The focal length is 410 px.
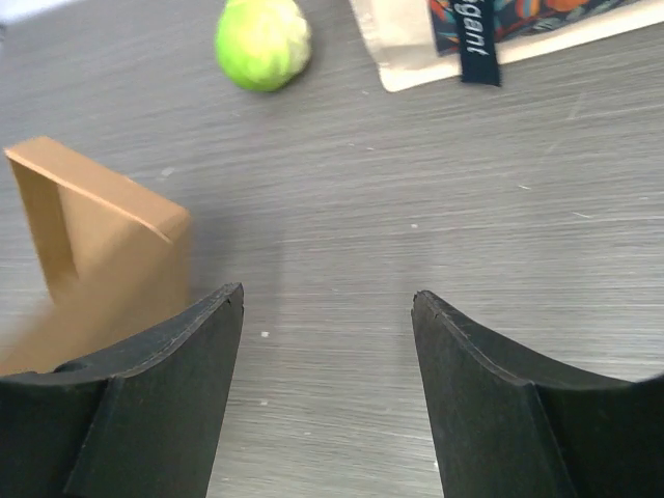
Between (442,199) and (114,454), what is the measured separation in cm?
32.8

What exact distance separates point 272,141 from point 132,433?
397 mm

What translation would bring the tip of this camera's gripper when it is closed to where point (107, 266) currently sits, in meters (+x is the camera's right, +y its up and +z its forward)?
(-0.144, 0.007, 0.113)

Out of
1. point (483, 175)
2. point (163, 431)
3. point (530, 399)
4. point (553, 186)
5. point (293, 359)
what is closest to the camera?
point (530, 399)

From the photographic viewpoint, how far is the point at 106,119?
54.5cm

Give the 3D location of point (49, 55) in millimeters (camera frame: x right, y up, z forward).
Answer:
(-446, 303, 630)

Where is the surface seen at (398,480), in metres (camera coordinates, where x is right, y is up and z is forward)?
(0.051, -0.183, 0.317)

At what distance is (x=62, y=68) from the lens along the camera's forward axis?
0.610 m

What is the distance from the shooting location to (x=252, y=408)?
375 millimetres

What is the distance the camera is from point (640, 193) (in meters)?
0.303

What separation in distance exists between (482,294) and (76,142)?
0.561 m

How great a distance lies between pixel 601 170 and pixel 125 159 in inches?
20.40

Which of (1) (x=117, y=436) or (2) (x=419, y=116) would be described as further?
(2) (x=419, y=116)

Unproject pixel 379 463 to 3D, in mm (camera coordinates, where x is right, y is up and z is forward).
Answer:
(37, -173, 325)

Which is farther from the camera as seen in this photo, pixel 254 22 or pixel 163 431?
pixel 254 22

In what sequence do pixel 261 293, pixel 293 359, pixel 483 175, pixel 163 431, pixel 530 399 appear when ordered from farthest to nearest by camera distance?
pixel 261 293, pixel 293 359, pixel 483 175, pixel 163 431, pixel 530 399

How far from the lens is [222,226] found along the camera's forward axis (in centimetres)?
43.5

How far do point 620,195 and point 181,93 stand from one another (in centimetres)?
48.0

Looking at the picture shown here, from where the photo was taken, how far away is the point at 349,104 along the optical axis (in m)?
0.413

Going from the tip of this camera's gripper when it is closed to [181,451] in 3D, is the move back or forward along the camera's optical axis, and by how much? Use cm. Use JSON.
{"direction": "back", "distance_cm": 5.8}

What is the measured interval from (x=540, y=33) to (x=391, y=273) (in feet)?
0.765

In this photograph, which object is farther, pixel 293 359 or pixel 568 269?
pixel 293 359

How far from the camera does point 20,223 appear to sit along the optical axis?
561 millimetres

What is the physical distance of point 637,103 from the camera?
318 mm

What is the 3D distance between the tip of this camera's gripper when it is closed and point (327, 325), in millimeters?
224

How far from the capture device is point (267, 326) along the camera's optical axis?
389mm

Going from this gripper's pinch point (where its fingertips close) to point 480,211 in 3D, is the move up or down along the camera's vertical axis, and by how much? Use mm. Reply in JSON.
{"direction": "up", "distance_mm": 50}
